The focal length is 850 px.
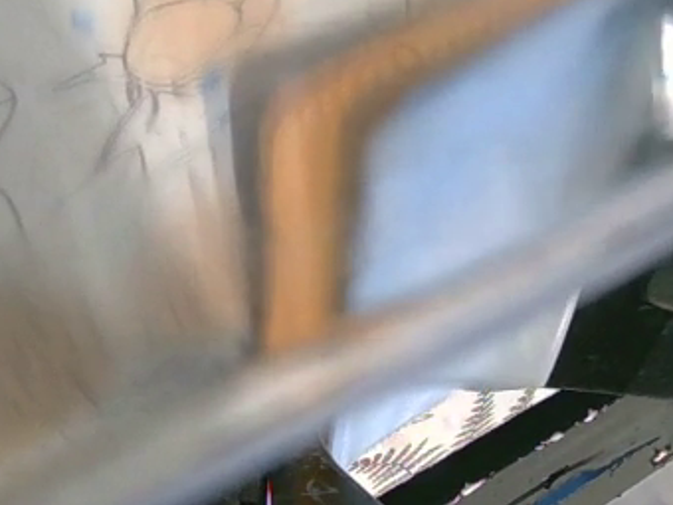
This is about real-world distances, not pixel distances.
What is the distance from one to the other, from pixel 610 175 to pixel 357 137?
65mm

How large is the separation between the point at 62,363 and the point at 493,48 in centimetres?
7.3

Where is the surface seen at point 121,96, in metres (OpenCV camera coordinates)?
(-0.023, -0.016, 0.089)

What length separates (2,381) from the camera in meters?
0.107

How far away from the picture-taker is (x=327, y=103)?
0.356 feet

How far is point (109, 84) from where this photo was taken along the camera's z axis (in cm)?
8.7

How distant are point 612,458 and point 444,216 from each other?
0.234 metres

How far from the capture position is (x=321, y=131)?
4.38 inches

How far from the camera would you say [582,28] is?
12.9 cm

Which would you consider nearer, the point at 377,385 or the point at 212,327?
the point at 212,327

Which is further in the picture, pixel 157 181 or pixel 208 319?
pixel 208 319

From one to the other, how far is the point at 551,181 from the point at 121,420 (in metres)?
0.083

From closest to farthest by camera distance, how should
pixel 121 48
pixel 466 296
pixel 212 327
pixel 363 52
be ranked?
pixel 121 48
pixel 363 52
pixel 212 327
pixel 466 296

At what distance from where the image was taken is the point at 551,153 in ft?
0.479

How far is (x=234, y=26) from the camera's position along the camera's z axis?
92mm

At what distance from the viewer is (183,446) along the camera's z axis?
0.144m

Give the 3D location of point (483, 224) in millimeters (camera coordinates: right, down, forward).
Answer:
(25, -5, 150)

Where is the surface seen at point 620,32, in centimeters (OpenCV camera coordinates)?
(4.3, -3.3, 13.5)

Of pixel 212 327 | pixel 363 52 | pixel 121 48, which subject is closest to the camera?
pixel 121 48

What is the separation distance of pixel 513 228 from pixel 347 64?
62 mm

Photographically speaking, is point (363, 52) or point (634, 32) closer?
point (363, 52)

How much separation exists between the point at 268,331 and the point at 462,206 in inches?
1.49

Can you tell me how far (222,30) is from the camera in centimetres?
9.1
